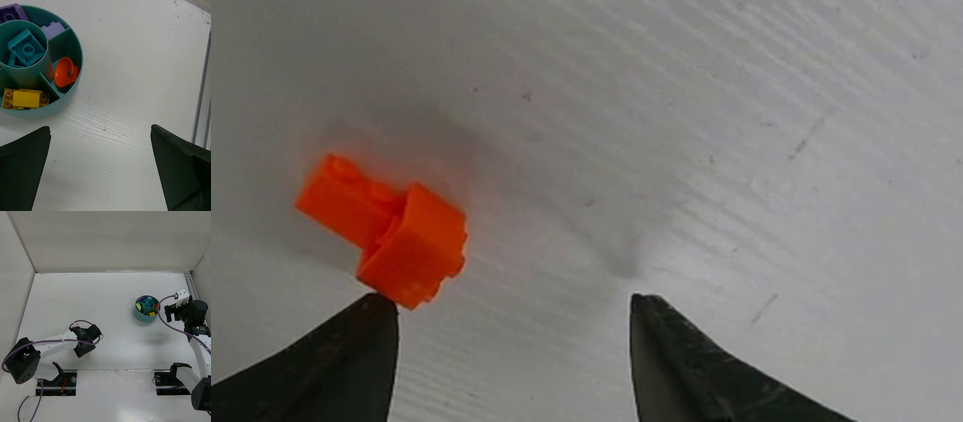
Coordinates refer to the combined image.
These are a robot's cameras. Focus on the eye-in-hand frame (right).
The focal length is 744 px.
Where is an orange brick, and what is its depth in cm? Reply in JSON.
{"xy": [385, 227], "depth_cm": 13.9}
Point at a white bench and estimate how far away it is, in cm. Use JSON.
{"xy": [778, 12], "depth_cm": 12.5}
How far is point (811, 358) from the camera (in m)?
0.17
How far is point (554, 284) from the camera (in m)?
0.16
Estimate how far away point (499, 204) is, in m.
0.15
